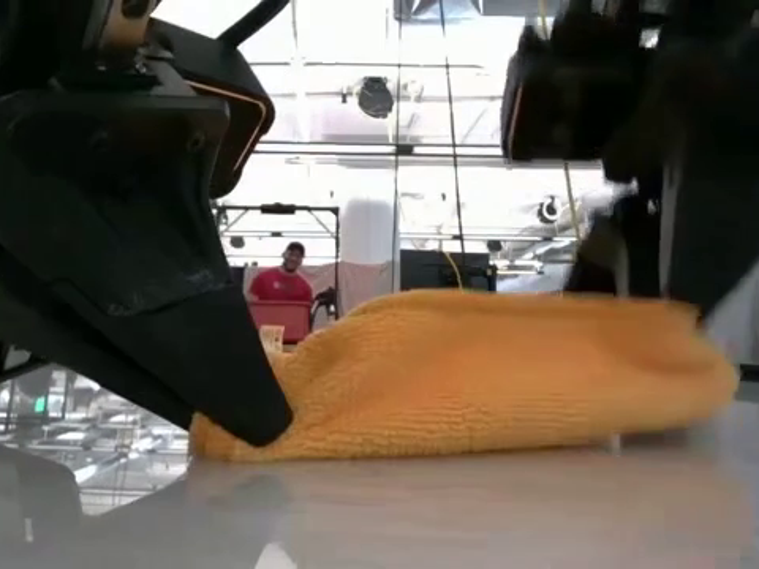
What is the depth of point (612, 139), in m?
0.223
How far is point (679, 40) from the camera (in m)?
0.194
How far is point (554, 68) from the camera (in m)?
0.203
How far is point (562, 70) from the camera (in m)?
0.202
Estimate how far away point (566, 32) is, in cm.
19.8
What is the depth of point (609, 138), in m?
0.222
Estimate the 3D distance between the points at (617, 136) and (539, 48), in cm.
5.1
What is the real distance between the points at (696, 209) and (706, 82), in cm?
4.1
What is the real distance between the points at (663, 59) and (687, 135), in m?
0.025
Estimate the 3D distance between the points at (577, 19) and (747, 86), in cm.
6.5
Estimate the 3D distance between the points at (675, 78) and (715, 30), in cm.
6.9
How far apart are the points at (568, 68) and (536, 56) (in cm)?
1.5
